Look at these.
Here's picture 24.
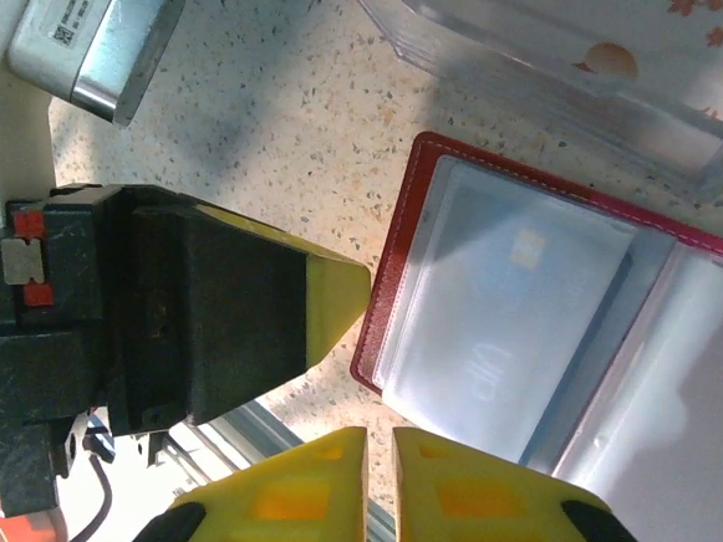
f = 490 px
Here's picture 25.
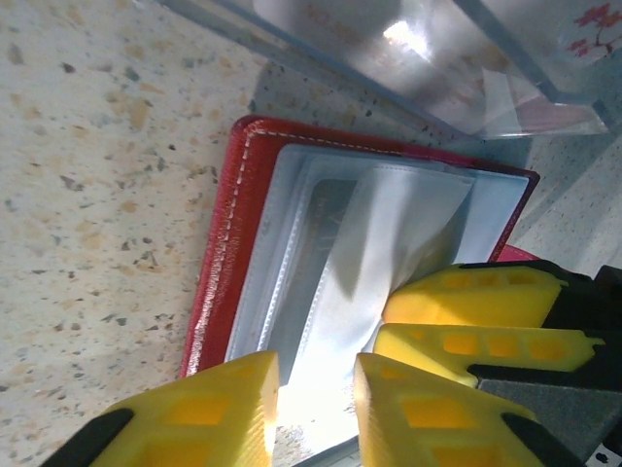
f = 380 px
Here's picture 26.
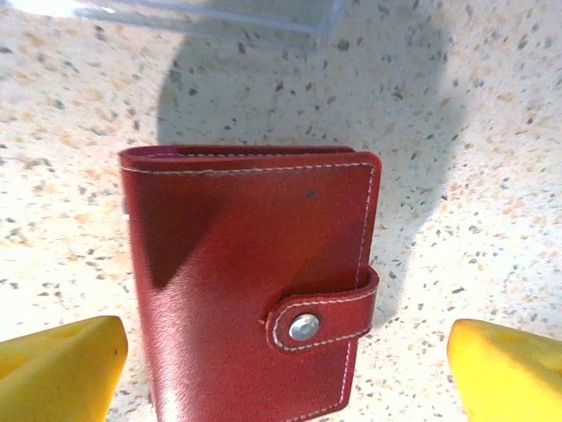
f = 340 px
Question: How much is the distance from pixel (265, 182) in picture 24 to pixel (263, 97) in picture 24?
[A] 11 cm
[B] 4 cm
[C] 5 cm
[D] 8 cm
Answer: B

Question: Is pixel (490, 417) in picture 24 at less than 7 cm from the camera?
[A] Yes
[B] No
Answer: B

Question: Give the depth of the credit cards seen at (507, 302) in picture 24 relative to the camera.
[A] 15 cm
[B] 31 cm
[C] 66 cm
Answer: A

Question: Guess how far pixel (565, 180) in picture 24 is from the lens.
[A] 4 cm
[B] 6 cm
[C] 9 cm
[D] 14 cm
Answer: D

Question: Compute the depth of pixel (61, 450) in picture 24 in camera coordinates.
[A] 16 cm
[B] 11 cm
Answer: B

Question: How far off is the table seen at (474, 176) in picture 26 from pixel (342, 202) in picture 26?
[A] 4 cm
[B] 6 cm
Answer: B

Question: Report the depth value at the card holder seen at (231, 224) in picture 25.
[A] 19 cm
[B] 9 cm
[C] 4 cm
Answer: B

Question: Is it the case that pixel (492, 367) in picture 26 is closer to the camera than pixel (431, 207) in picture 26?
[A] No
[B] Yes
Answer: B

